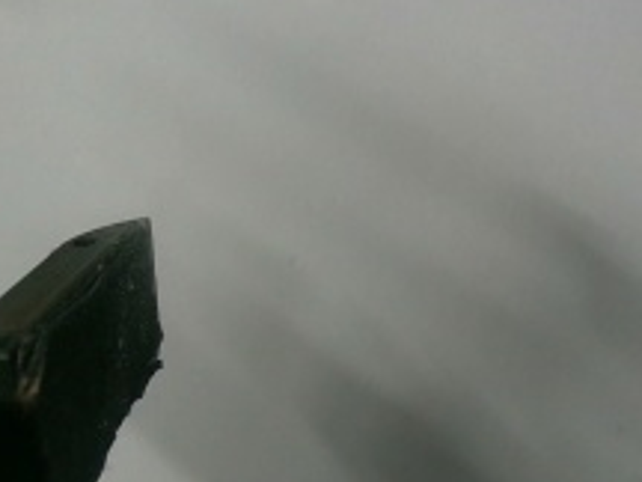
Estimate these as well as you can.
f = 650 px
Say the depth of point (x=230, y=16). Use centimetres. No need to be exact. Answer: 18 centimetres.
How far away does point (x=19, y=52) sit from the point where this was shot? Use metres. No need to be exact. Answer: 0.18 metres.
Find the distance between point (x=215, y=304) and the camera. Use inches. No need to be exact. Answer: 6 inches.
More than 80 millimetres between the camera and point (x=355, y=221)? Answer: Yes.
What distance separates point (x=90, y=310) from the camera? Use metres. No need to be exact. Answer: 0.08 metres.
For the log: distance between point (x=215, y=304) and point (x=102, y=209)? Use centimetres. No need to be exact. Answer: 4 centimetres.
